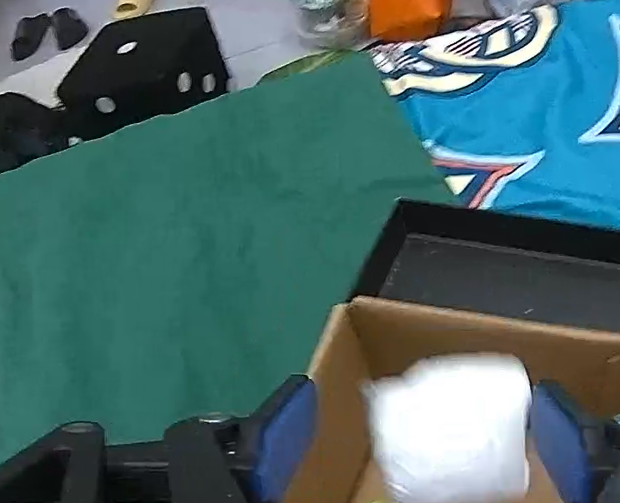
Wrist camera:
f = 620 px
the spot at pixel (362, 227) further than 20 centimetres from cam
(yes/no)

Yes

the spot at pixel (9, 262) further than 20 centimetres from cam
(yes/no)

Yes

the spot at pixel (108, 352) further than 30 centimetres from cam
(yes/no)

Yes

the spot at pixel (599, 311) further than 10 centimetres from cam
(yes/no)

Yes

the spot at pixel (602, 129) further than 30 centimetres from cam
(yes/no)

Yes

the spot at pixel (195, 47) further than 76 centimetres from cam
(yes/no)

Yes

